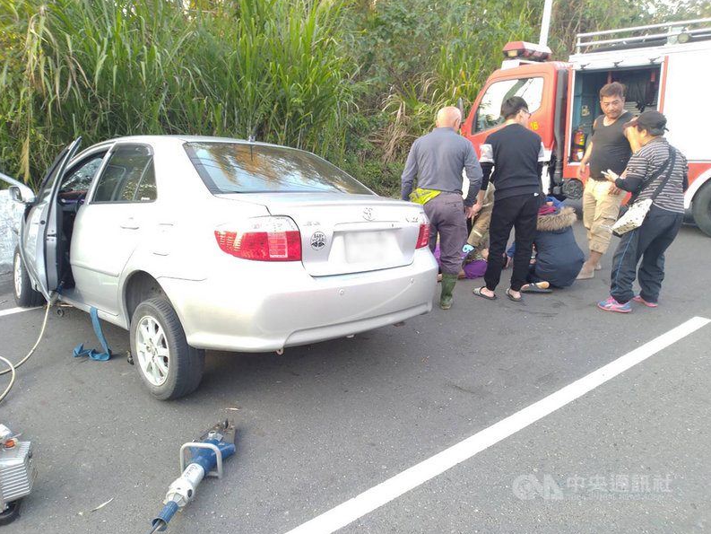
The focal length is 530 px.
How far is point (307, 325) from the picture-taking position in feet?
9.13

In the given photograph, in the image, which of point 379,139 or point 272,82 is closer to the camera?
point 272,82

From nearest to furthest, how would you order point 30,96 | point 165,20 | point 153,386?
point 153,386 < point 30,96 < point 165,20

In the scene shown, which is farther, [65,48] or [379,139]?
[379,139]

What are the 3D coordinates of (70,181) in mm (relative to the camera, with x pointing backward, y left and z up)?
(-4491, 2395, 716)

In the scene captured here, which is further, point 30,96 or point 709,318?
point 30,96

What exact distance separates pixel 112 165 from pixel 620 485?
3.64 m

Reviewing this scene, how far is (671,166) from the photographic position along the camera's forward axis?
14.3 ft

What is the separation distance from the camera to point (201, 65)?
21.6 ft

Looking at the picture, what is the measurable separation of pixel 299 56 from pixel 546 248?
378cm

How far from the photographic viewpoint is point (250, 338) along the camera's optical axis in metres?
2.70

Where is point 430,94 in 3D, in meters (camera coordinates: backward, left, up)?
(-10.72, -1.51, 3.46)

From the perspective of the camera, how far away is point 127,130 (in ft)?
20.3

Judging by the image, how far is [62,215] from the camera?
13.1 ft

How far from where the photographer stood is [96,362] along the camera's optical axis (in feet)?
12.1

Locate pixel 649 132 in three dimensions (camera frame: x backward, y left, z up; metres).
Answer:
(-4.40, -2.43, 1.11)

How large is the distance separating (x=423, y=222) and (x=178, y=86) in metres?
4.19

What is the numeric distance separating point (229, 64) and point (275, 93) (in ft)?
2.08

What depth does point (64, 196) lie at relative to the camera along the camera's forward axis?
15.0 feet

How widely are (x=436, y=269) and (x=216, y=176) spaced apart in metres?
1.49

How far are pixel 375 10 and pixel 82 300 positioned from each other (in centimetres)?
887

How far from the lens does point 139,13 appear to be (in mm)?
6341

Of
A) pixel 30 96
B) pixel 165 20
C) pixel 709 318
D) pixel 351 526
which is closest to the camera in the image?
pixel 351 526
